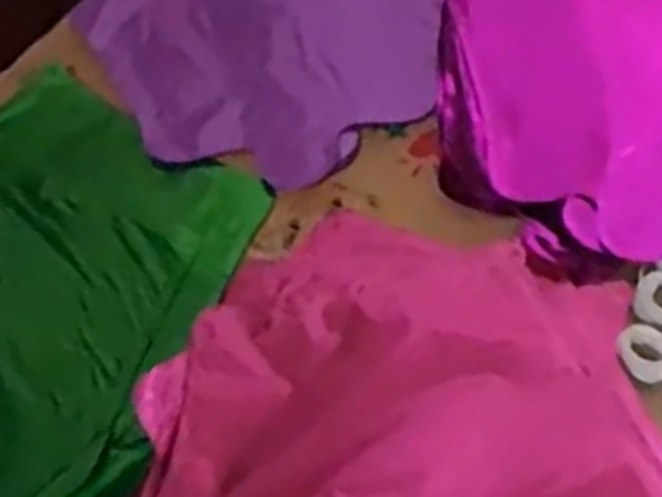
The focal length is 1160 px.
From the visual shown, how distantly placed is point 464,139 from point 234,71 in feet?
0.470

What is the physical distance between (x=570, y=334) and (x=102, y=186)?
0.270m

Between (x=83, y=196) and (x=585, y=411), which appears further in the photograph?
(x=83, y=196)

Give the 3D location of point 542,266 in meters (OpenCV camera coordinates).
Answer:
(0.108, 0.009, 0.581)

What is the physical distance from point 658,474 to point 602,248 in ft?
0.420

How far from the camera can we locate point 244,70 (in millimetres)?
684

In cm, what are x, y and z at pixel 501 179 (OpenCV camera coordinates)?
(9.2, -3.7, 61.8)

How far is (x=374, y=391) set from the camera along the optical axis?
549 millimetres

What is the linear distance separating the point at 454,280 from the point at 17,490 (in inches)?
9.11

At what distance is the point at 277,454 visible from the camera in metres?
0.538

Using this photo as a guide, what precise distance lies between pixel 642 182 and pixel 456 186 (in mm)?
99

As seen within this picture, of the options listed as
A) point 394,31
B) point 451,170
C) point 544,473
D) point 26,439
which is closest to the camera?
point 544,473

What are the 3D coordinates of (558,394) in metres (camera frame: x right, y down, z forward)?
(0.107, 0.069, 0.534)

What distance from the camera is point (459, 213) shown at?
2.018 feet

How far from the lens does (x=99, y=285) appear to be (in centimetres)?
60.9

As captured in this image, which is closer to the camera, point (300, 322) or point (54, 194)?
point (300, 322)

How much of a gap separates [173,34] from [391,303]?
9.50 inches

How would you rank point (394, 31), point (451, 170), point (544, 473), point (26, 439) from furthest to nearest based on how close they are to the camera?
point (394, 31) > point (451, 170) > point (26, 439) > point (544, 473)

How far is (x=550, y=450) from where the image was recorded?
0.518 meters

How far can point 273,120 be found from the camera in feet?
2.178

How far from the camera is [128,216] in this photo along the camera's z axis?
2.090 feet

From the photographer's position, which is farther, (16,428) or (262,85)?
(262,85)

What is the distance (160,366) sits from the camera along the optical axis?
0.569 m
